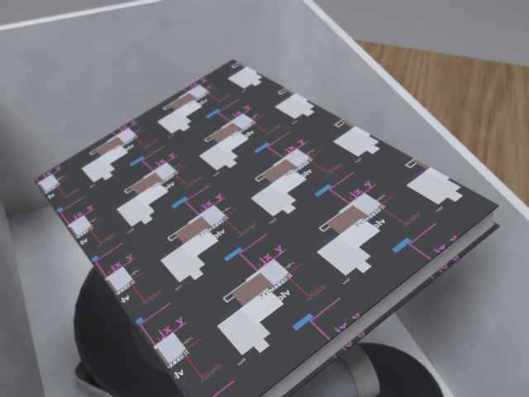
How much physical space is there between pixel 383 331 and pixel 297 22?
240 mm

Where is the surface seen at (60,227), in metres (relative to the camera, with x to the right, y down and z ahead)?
(-0.170, 0.024, 0.533)

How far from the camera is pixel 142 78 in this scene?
506 millimetres

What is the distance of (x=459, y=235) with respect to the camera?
0.274m

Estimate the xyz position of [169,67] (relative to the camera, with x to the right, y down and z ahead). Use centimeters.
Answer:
(-7.5, -10.4, 50.9)

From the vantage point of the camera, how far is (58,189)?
1.255 feet

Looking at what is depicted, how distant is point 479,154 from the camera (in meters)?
0.613

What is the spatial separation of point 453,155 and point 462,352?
13.1 cm

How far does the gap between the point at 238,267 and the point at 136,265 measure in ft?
0.180

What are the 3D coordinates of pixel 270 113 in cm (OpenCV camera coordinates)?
(0.4, -5.0, 38.0)

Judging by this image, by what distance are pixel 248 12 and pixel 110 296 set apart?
24.3 centimetres

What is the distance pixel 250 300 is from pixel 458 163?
14.8 centimetres

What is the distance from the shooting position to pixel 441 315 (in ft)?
1.350

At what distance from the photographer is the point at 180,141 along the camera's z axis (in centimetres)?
38.4

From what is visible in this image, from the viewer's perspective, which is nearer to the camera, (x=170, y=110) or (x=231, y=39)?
(x=170, y=110)

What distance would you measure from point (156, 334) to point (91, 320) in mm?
169

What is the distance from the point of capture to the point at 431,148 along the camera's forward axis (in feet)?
1.214

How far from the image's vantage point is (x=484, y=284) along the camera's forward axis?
358 mm

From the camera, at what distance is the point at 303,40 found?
49.1 centimetres

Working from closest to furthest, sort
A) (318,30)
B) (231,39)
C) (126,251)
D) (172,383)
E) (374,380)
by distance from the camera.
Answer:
(126,251) → (374,380) → (172,383) → (318,30) → (231,39)

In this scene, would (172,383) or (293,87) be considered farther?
(293,87)

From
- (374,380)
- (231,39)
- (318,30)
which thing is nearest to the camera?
(374,380)

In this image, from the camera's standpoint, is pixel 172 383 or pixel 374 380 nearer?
pixel 374 380
